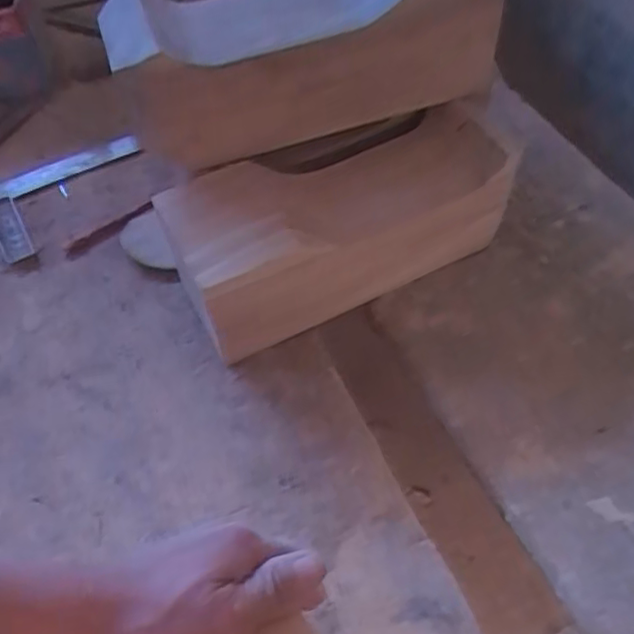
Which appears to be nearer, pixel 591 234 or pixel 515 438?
pixel 515 438

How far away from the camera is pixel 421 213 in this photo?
52.6cm

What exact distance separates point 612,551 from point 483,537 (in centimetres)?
73.1

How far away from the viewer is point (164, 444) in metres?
0.52

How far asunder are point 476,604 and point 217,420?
0.79 m

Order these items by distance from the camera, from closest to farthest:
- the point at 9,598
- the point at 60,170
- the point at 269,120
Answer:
the point at 9,598 < the point at 269,120 < the point at 60,170

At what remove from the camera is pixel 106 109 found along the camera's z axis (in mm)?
803

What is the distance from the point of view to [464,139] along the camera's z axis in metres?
0.55

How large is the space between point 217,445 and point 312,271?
16.1 cm

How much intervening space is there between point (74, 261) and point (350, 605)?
17.09 inches

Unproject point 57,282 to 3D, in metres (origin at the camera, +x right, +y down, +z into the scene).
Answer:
(-0.260, -0.035, 0.640)

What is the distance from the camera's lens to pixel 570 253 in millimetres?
603

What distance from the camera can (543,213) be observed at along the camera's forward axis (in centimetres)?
63.1

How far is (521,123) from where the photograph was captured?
69.3cm

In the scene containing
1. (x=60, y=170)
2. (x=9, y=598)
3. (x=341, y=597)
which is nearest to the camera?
(x=9, y=598)

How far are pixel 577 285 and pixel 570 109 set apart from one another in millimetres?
314

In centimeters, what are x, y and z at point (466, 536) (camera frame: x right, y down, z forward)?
(26.9, 39.5, 115.2)

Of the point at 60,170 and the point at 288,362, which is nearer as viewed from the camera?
the point at 288,362

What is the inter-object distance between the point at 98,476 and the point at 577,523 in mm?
367

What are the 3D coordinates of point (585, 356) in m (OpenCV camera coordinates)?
(0.227, 0.033, 0.540)

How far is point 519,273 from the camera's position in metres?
0.58

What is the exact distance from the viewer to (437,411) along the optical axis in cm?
53.4

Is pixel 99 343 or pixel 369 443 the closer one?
pixel 369 443
